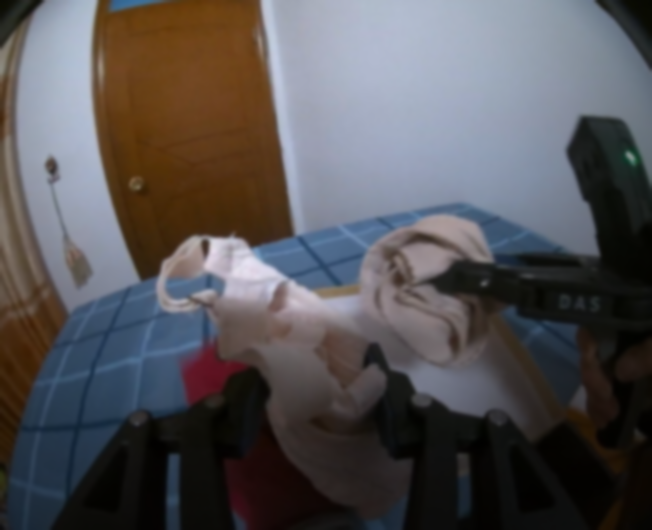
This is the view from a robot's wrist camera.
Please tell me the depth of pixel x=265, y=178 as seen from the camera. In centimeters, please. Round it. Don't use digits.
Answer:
one hundred twenty-nine centimetres
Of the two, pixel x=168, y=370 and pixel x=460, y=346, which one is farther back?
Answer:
pixel x=168, y=370
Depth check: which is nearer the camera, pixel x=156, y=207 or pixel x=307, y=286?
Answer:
pixel x=307, y=286
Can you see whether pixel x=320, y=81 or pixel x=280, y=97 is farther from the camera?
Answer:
pixel x=280, y=97
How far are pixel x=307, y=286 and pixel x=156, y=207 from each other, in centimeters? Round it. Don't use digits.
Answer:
one hundred centimetres
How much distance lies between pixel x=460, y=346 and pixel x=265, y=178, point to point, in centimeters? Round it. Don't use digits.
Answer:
one hundred thirty centimetres
